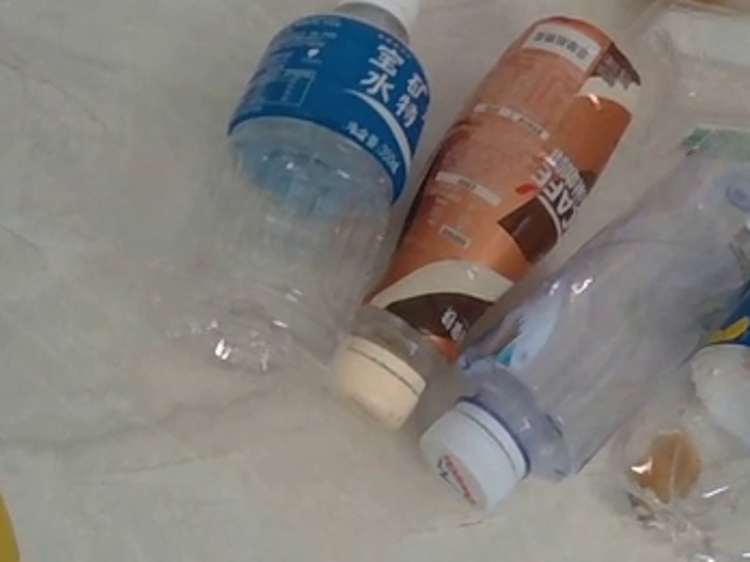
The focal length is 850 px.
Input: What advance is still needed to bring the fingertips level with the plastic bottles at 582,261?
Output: About 20 cm.
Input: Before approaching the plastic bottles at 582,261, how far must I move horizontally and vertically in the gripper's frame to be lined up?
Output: Right 5 cm, down 8 cm.
